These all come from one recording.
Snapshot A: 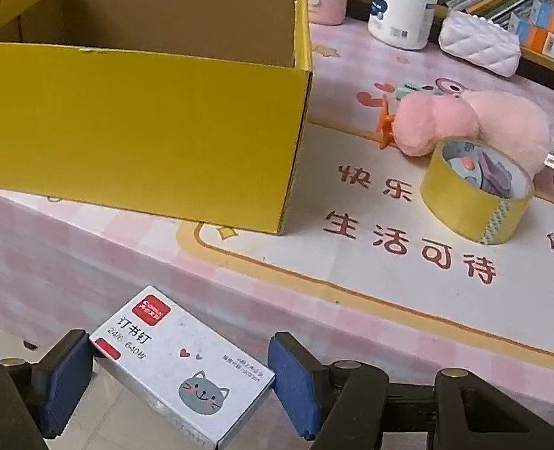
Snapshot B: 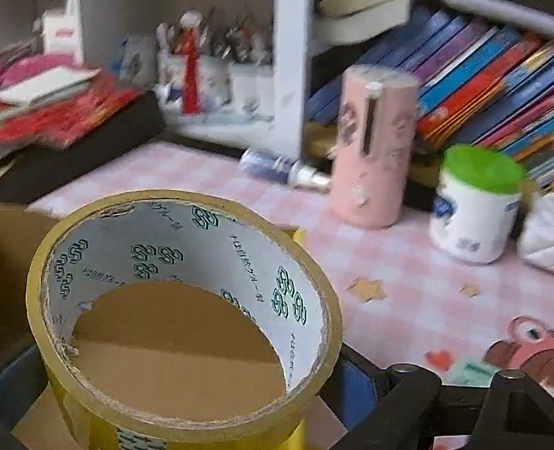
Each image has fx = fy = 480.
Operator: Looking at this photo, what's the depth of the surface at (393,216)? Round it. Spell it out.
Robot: Fifty-four centimetres
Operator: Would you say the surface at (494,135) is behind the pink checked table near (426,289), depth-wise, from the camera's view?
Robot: Yes
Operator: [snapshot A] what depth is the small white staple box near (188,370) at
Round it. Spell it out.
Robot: Thirteen centimetres
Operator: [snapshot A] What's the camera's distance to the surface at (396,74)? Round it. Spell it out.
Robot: Fifty-eight centimetres
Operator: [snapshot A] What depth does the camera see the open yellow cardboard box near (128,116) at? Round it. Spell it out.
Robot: Twenty-eight centimetres
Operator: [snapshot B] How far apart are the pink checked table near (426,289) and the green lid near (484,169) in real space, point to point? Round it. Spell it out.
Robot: Fourteen centimetres
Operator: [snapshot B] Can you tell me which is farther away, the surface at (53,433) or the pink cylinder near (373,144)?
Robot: The pink cylinder near (373,144)
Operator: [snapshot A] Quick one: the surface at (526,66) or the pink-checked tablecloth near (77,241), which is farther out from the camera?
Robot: The surface at (526,66)
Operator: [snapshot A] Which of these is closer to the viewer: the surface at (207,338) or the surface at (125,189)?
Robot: The surface at (207,338)
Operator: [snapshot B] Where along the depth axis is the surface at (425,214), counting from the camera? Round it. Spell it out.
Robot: Fifty-eight centimetres
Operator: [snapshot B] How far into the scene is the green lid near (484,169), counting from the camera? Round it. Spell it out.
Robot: Forty-seven centimetres
